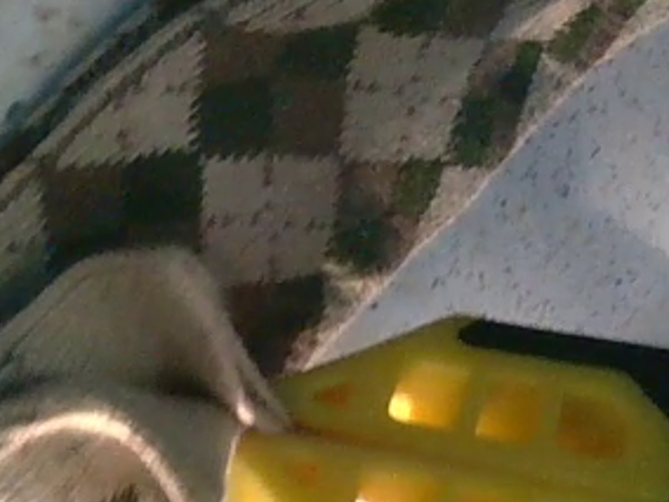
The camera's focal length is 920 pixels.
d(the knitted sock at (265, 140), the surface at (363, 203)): 3 cm
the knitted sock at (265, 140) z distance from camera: 13 cm
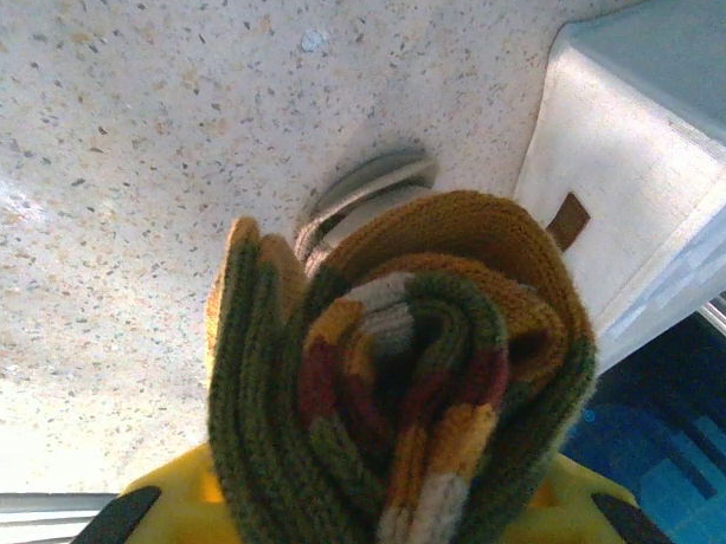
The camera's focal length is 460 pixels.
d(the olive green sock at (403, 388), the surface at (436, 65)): 17 cm
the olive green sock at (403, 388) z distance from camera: 7 cm
